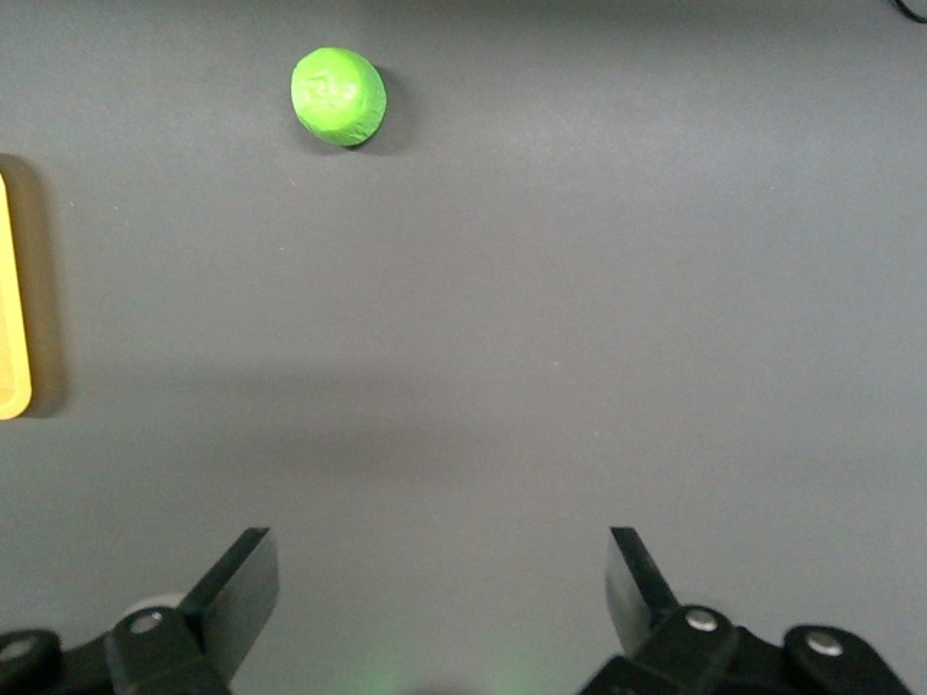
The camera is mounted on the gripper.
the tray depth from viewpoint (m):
0.532
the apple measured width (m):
0.079
